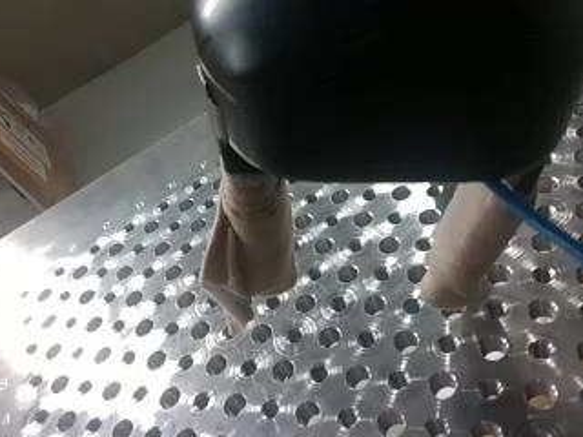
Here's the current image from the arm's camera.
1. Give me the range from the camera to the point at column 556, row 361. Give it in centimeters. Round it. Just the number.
16
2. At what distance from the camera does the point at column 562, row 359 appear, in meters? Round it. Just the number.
0.16
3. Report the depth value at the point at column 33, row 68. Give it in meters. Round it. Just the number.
2.12
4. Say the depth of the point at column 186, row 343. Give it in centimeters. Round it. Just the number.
22
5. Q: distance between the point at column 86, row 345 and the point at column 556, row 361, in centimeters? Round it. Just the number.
19
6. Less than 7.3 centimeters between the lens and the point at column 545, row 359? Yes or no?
No.
